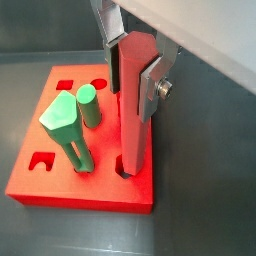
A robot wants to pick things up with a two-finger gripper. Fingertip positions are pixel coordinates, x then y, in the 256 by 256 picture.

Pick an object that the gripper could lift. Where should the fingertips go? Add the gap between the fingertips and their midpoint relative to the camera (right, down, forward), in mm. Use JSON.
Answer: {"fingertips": [[44, 152], [92, 116]], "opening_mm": 66, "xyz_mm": [-68, 5, 193]}

